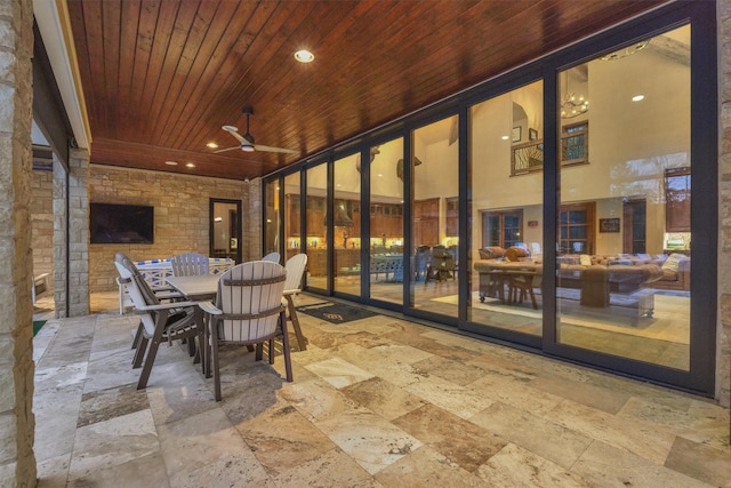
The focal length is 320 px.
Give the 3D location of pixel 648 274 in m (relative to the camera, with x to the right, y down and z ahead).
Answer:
(2.64, 0.29, 2.98)

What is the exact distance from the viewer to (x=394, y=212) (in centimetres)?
505

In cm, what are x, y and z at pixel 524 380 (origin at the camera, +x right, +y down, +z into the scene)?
(129, 110, 258)

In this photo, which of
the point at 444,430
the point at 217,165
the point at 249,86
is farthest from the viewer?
the point at 217,165

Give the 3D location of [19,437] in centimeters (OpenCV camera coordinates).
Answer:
(-137, 77, 126)

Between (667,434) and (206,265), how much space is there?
502cm

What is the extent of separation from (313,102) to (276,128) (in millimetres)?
1153

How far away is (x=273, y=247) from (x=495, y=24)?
684cm

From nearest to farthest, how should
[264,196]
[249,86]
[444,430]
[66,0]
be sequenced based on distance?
1. [444,430]
2. [66,0]
3. [249,86]
4. [264,196]

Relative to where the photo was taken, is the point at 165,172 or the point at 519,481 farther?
the point at 165,172

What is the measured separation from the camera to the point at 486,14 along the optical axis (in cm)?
245

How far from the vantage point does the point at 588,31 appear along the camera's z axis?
8.88 feet

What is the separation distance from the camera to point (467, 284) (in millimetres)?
3861

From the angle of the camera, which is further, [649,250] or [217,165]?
[217,165]

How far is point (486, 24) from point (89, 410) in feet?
13.4

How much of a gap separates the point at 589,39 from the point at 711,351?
2665mm

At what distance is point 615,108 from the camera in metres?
3.73

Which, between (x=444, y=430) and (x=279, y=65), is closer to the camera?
(x=444, y=430)

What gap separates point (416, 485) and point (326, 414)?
78 centimetres

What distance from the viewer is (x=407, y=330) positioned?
3.97 meters

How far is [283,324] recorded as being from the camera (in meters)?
2.64

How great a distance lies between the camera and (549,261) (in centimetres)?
306

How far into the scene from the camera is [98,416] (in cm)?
208
